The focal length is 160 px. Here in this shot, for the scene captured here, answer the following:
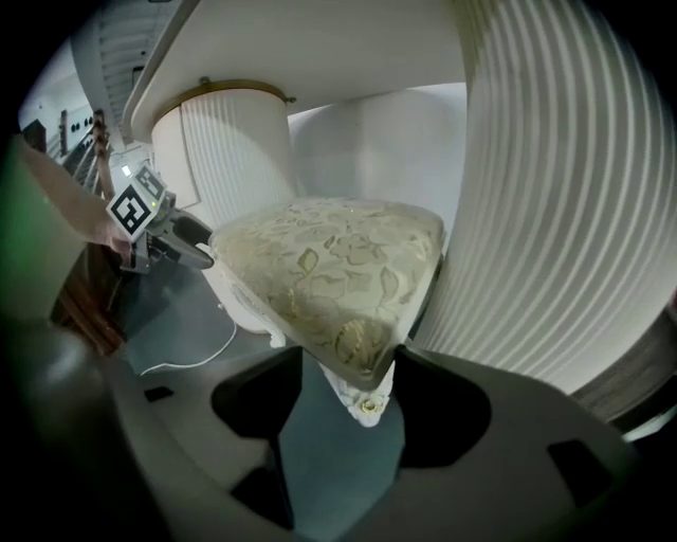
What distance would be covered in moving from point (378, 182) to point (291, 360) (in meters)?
0.549

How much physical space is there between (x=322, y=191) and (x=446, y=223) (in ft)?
1.519

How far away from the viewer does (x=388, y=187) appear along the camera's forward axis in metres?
0.474

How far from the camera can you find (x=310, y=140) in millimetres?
480

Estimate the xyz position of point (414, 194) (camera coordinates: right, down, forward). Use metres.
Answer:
(0.226, -0.234, 0.442)

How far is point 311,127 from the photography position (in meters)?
0.453

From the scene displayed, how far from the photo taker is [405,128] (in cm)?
34.0

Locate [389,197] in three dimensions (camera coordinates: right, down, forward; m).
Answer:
(0.161, -0.240, 0.489)

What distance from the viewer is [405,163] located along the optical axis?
402 mm

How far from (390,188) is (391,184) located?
14 mm

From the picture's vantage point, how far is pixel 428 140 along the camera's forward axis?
32.7 centimetres

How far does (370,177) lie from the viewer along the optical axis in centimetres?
48.6

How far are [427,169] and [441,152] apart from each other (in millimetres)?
61

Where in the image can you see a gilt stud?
(367,403)

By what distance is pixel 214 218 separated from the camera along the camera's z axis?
284 mm
